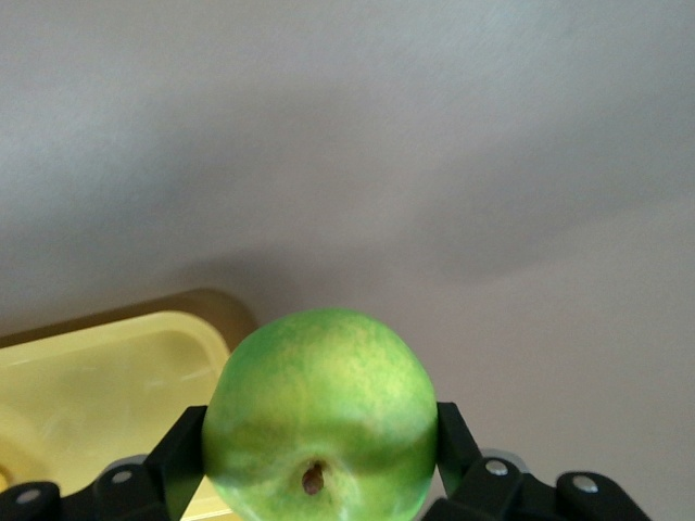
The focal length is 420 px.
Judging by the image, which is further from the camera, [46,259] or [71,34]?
[46,259]

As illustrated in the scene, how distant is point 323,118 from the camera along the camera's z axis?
0.874 feet

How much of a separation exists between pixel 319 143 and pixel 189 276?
0.136 m

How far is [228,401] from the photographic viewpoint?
126 millimetres

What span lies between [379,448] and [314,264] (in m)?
0.198

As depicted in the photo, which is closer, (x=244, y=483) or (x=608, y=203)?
(x=244, y=483)

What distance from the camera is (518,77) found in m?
0.259

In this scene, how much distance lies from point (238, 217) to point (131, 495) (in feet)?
0.699

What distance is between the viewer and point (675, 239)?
0.307 meters

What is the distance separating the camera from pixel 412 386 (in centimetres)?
13.2

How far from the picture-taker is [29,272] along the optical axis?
0.994 ft

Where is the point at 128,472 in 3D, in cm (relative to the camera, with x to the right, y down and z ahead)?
(-5.7, 5.4, 10.7)

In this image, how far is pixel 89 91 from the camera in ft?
0.838

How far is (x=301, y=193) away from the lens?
0.937 ft

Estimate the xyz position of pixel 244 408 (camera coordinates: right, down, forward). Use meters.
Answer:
(-0.031, 0.043, 0.122)

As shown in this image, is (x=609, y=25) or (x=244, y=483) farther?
(x=609, y=25)

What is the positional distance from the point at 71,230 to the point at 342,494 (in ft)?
0.892
